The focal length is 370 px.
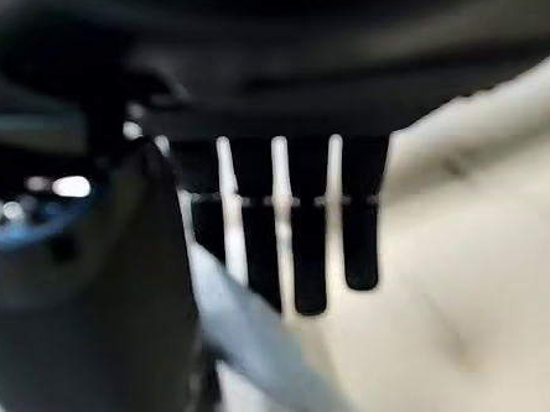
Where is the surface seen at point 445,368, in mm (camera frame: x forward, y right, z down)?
(288, 135, 129)

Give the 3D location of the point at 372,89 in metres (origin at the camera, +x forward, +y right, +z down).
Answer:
(0.061, 0.016, -0.019)

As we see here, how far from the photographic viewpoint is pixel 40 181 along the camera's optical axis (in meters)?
0.064

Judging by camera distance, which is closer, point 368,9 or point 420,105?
point 368,9

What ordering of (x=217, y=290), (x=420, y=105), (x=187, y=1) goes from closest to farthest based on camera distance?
(x=187, y=1) < (x=420, y=105) < (x=217, y=290)

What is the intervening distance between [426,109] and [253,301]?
0.069 meters

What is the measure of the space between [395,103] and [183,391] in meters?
0.081

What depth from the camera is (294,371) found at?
10.9 centimetres

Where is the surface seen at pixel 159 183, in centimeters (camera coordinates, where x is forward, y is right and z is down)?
(7.4, -2.2, -0.4)

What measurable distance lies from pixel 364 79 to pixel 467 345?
30.8 centimetres

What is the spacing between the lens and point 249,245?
0.403ft

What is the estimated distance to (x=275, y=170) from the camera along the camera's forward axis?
0.379 feet

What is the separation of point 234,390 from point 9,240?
0.229 ft

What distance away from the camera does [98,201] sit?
0.063m

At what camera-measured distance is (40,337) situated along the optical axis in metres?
0.066

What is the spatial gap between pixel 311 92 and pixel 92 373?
0.066 m

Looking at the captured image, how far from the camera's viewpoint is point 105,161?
0.211ft

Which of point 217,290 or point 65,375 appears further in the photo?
point 217,290

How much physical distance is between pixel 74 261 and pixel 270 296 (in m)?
0.071

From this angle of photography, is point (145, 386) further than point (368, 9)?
Yes

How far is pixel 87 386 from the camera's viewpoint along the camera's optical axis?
7.4cm

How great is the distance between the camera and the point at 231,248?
0.161 metres

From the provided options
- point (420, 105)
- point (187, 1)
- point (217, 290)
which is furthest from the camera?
point (217, 290)
